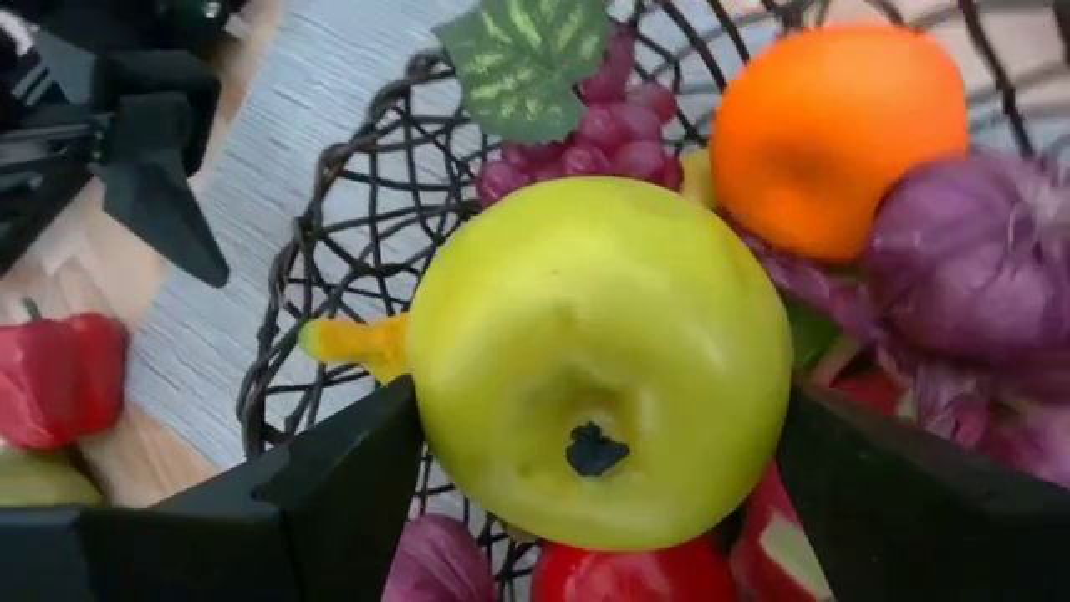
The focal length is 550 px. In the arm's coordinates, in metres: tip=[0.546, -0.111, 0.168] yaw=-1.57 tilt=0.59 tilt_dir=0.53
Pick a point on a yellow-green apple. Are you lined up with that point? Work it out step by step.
Yellow-green apple: pixel (597, 362)
Where the gripper would land: (589, 395)
Gap right in the picture ≈ 0.007 m
Gap up in the picture ≈ 0.006 m
Picture right, in the arm's axes = (cos(yaw), sin(yaw)) = (cos(-1.57), sin(-1.57)) = (0.001, -1.000)
Picture up, in the arm's axes = (-sin(yaw), cos(yaw)) = (1.000, 0.001)
Move = gap right × picture right + gap up × picture up = 0.007 × (0.001, -1.000) + 0.006 × (1.000, 0.001) = (0.006, -0.007) m
Target = tip + move = (0.546, -0.111) + (0.006, -0.007) = (0.552, -0.118) m
Distance to move = √(0.006² + (-0.007)²) = 0.009 m
Lined up (within 0.02 m)? 0.009 < 0.02, so yes
